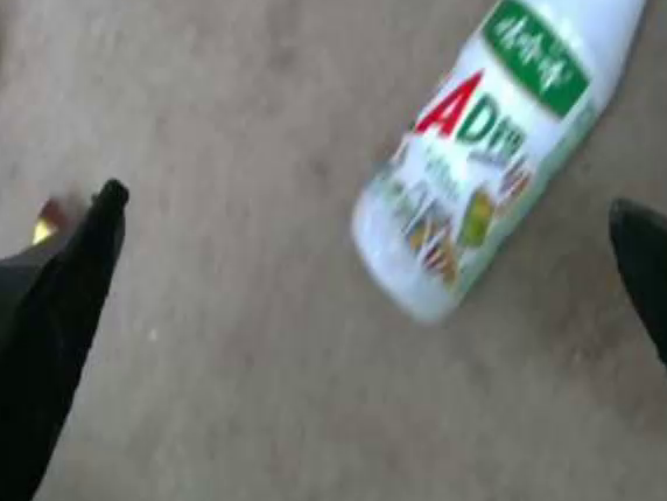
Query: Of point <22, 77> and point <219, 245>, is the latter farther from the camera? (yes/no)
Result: no
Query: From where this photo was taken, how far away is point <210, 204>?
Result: about 23.7 centimetres
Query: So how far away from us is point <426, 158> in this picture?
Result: about 20.7 centimetres
